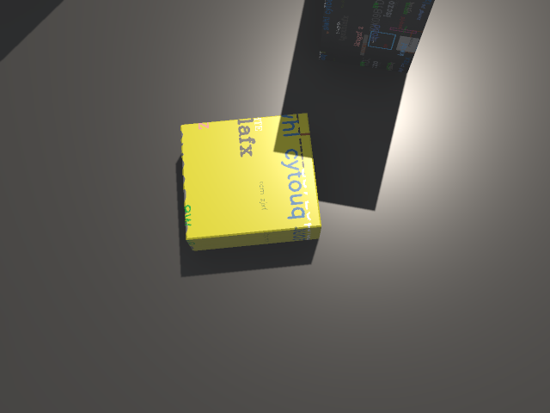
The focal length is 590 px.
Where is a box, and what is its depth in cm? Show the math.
Pixel: (249, 182)
Opposite edges: (183, 188), (314, 175)
Size in pixels = √((314 − 183)² + (188 − 175)²) = 132 px
Physical size ≈ 7.5 cm
Depth = focal length × physical size ÷ size in pixels = 590 × 7.5 ÷ 132 = 33.5 cm
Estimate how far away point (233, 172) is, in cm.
34.0
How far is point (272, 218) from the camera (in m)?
0.331
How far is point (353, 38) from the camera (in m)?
0.363
